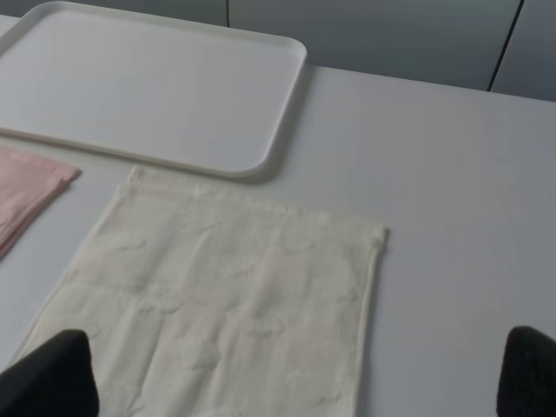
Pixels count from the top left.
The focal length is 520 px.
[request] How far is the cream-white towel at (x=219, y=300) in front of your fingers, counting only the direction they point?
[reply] 26.1 cm
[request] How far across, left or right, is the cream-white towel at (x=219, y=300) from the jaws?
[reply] left 5.0 cm
